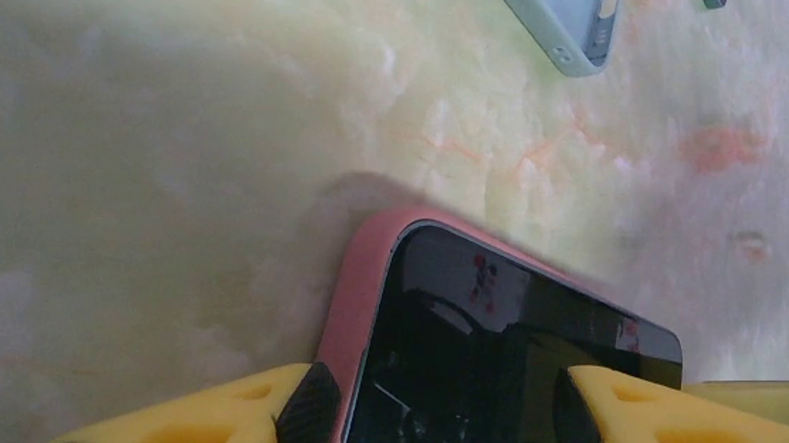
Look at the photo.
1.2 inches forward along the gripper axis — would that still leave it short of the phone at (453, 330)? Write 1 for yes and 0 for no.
0
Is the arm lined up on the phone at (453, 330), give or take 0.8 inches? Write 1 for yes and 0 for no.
1
